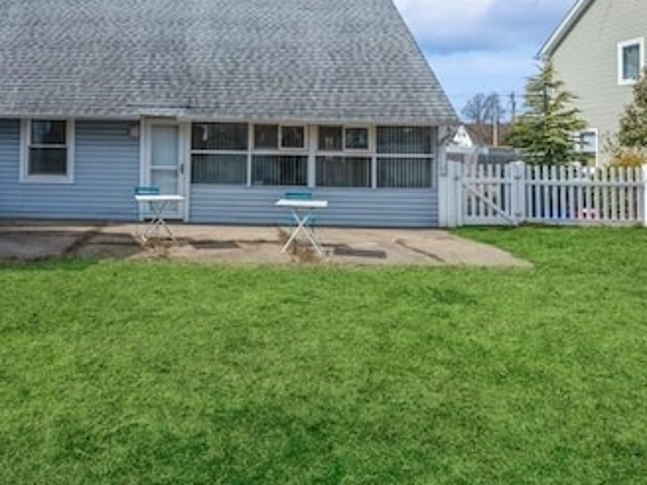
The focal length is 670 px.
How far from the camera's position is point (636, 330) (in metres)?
6.24

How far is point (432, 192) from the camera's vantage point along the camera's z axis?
1396 centimetres

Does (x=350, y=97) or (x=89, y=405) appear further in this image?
(x=350, y=97)

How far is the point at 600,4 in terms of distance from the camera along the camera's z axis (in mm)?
21867

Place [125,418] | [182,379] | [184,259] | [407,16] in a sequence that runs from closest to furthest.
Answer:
[125,418] → [182,379] → [184,259] → [407,16]

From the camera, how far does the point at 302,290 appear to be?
7.29m

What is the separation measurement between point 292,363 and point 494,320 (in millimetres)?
2255

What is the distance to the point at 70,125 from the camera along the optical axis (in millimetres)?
13157

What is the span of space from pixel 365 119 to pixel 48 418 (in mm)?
10604

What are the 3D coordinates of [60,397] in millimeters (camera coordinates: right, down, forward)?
(-1587, 941, 3940)

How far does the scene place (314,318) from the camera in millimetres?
6149

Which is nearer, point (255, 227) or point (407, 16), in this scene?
point (255, 227)

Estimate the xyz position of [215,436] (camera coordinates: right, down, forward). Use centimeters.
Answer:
(-58, 102, 360)

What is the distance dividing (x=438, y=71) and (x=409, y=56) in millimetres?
848

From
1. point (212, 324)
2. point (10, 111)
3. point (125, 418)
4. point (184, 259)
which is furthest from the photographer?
point (10, 111)

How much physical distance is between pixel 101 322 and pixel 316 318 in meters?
1.89

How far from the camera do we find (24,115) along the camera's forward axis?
12638mm

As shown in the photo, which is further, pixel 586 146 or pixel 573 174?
pixel 586 146

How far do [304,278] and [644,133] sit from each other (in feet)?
29.8

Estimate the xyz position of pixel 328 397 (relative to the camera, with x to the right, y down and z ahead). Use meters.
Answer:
(0.01, 0.94, 4.27)

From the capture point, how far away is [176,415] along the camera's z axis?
12.6 ft

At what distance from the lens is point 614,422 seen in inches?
166

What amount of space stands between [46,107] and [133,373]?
1001 cm
